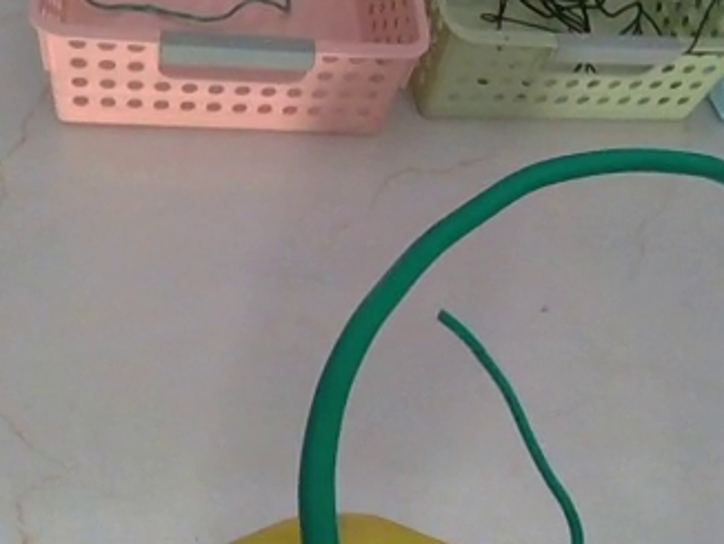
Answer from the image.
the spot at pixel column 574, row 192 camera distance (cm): 54.6
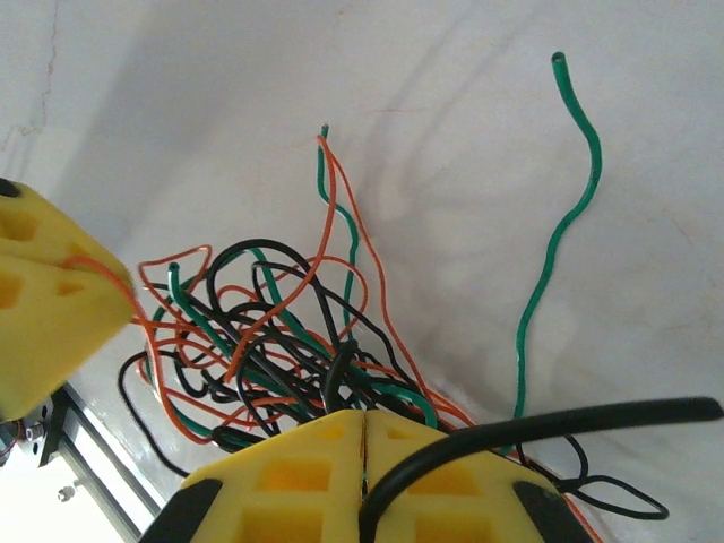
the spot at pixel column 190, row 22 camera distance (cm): 22.9
